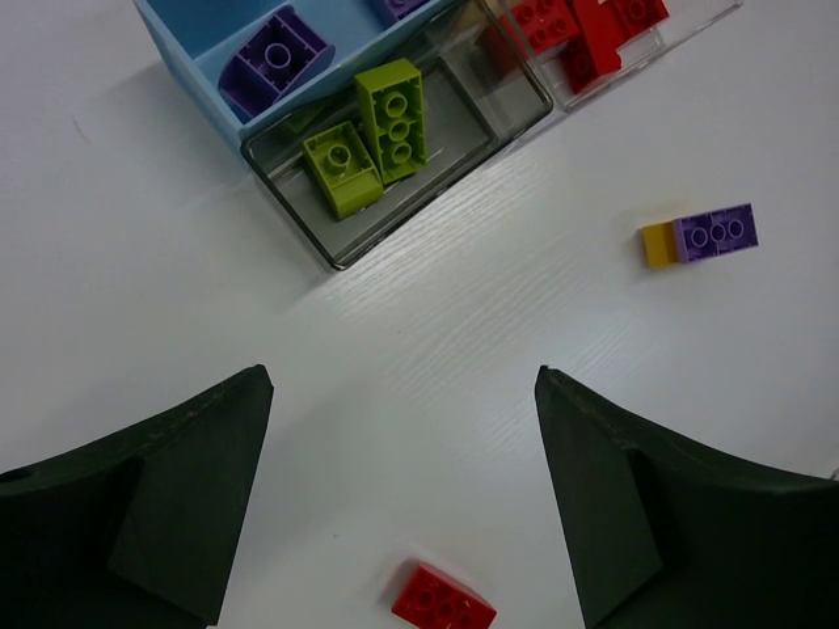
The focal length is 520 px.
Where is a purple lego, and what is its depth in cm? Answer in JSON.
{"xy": [717, 232], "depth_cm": 35.9}
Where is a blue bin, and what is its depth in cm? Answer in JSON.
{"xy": [197, 33], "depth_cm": 28.2}
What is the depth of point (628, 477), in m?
0.083
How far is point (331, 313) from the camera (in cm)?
32.4
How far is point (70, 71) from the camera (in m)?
0.286
